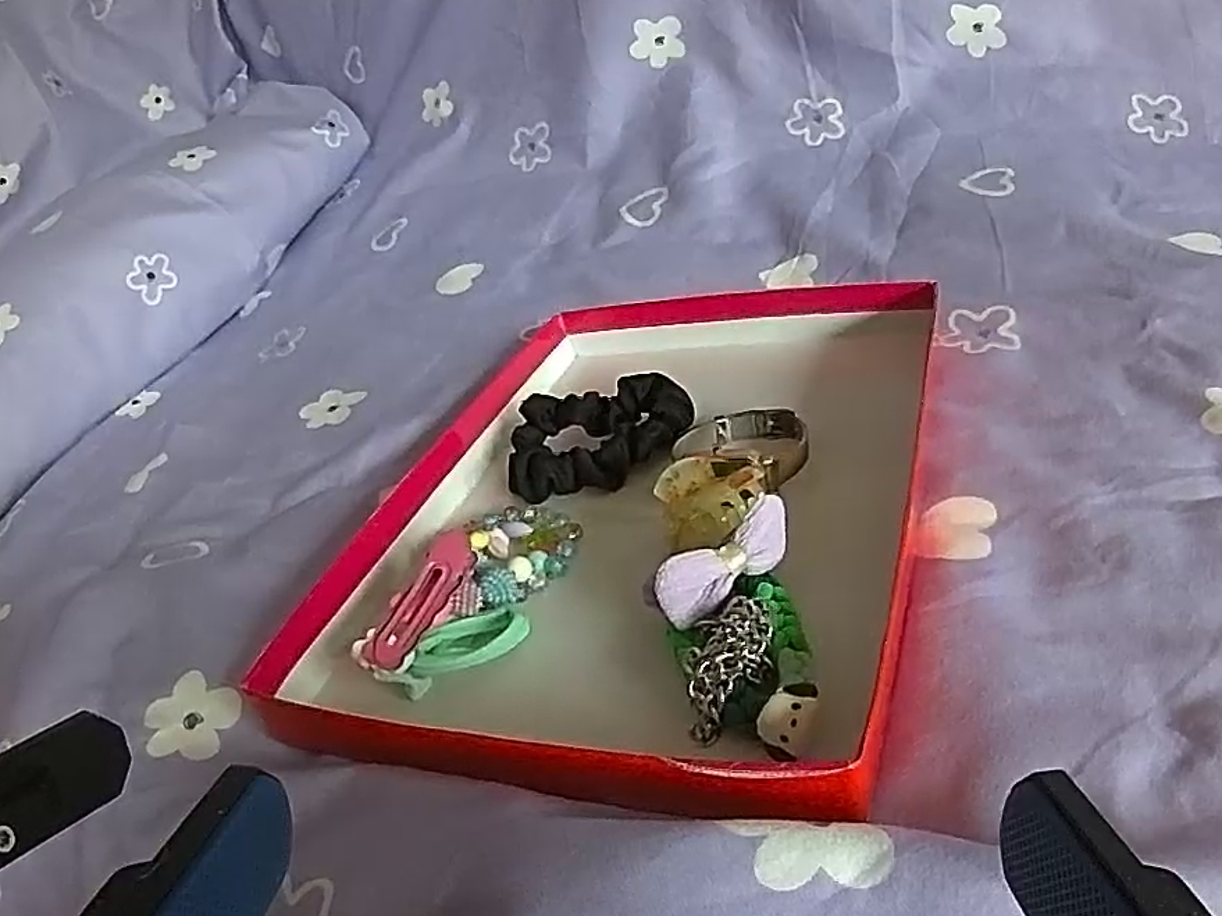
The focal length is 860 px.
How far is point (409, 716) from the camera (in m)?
0.28
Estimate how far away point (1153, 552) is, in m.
0.24
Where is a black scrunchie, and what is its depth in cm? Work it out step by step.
Position in the image: (633, 421)
Opposite edges: (509, 456), (694, 419)
Apparent size = sqrt((694 - 509)^2 + (456 - 419)^2) = 189 px
Real size ≈ 8.5 cm
Distance = focal length * real size / apparent size = 860 * 8.5 / 189 = 38.7 cm
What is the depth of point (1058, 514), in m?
0.27
